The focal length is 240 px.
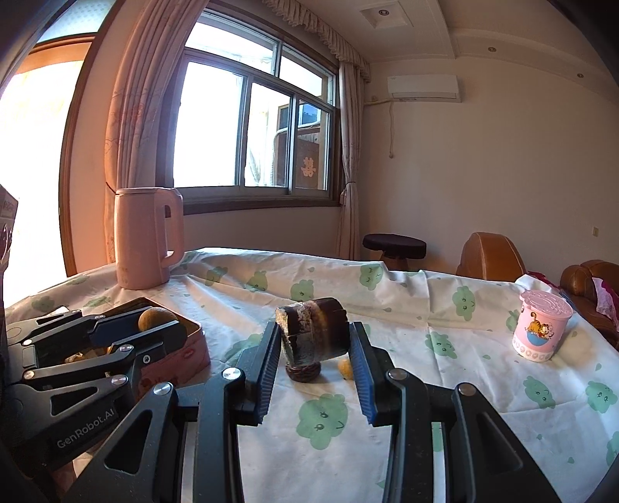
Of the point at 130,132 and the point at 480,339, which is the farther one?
the point at 130,132

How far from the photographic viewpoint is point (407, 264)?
89.02 inches

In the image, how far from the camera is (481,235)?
3.861 feet

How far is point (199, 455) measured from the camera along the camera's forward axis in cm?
4.0

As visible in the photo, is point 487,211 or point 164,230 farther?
point 487,211

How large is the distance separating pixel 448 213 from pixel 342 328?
243.0 centimetres

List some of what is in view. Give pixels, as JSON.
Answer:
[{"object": "pink cartoon cup", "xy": [540, 327]}]

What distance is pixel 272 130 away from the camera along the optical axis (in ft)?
5.450

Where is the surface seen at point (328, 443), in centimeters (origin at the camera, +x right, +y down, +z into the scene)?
(1.3, 14.4, 15.4)

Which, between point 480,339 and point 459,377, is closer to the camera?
point 459,377

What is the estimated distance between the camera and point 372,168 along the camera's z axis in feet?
7.905

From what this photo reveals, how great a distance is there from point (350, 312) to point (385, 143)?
8.080ft

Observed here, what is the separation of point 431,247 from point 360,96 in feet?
5.952

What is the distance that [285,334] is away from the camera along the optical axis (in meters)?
0.107

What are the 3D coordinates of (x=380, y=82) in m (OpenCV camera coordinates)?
(0.783, -2.107, 2.040)

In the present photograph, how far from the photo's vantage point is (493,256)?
39.47 inches

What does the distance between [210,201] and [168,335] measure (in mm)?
1344

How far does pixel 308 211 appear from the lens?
79.72 inches
